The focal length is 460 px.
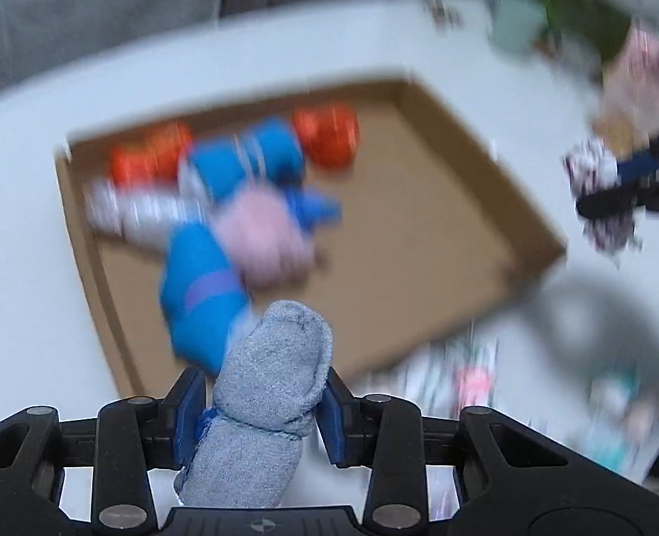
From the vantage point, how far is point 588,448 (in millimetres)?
260

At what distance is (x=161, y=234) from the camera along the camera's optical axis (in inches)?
10.74

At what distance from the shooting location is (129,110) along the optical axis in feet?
1.220

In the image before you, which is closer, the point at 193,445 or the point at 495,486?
the point at 495,486

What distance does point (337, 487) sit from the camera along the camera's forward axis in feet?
0.788

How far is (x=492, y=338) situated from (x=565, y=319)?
0.261ft

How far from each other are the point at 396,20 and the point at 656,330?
0.493 meters

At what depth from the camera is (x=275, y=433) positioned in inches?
4.50

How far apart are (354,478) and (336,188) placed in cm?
21.1

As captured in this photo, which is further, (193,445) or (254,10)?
(254,10)

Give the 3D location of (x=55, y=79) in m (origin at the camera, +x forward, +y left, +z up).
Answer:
(0.382, 0.273, 0.196)

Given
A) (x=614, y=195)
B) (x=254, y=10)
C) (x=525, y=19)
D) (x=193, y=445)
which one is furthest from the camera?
(x=254, y=10)

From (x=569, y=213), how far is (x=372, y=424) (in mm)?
396

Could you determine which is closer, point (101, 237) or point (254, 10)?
point (101, 237)

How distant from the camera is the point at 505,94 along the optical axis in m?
0.510

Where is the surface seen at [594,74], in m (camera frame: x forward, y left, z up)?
(0.527, -0.381, 0.263)

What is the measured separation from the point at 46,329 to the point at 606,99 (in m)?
0.636

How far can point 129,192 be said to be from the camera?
277 mm

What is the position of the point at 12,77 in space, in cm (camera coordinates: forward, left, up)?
(78.3, 68.8, 43.4)

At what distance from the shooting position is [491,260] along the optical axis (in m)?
0.347

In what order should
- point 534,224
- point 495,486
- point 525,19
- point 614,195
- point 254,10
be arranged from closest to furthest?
point 495,486
point 614,195
point 534,224
point 525,19
point 254,10

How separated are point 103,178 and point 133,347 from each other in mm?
138

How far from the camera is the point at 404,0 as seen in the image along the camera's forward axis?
614 millimetres
